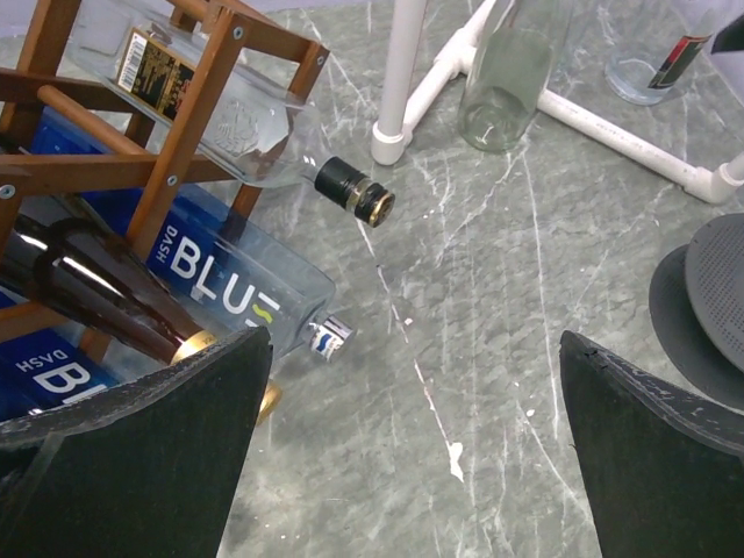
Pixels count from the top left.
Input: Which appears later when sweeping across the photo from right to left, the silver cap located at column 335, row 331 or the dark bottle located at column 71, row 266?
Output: The dark bottle
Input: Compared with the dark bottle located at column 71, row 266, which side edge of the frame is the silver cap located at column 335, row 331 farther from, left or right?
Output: Left
